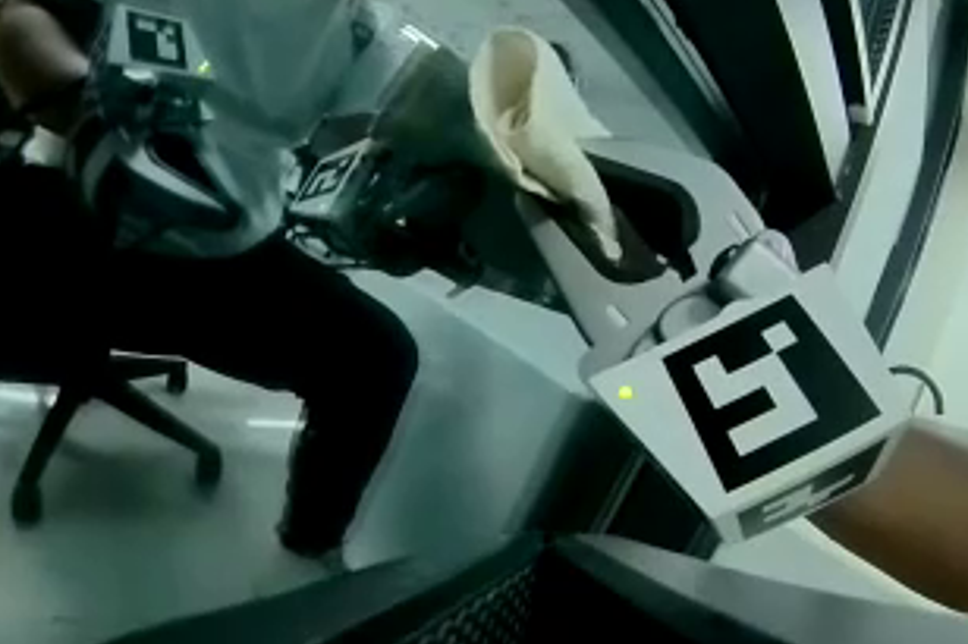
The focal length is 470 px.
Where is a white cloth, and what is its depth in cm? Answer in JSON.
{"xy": [532, 117], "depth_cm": 18.2}
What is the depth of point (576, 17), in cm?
36.3
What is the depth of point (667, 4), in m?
0.296
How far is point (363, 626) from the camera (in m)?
0.061
